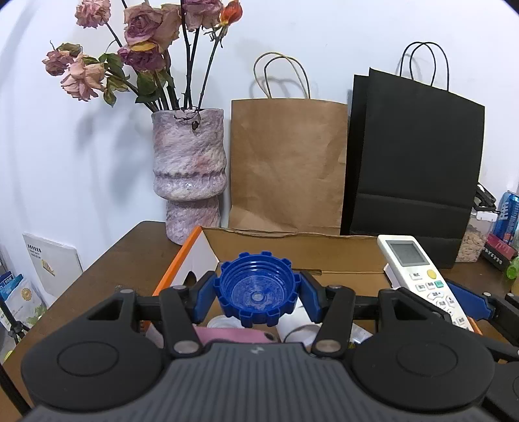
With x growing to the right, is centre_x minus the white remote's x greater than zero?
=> no
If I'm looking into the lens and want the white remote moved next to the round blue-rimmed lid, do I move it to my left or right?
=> right
